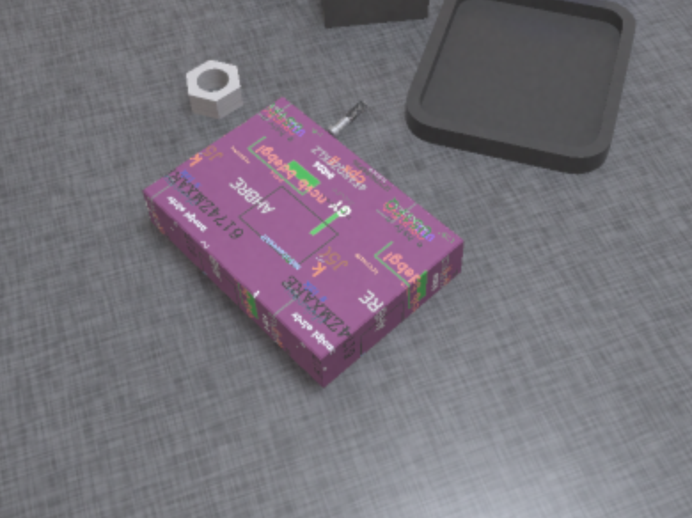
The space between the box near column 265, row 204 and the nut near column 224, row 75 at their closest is 28 mm.
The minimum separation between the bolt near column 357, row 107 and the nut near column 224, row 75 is 47 mm.
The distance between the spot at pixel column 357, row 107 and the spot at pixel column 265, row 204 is 88 mm.
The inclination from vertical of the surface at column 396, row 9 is 0°.
